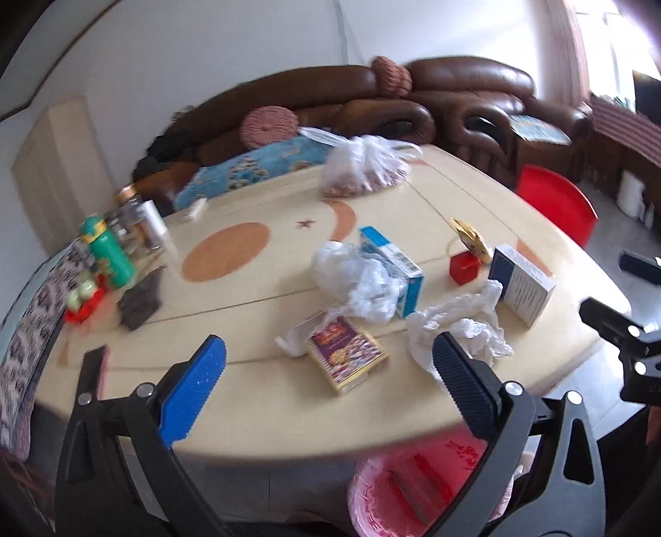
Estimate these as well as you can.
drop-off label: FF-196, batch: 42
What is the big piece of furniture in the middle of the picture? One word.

Table

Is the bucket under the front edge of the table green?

No, the bucket under the front edge of the table is pink.

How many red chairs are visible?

There is one red chair.

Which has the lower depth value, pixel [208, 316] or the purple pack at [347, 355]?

the purple pack at [347, 355]

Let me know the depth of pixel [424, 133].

1.057 meters

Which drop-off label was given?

FF-196

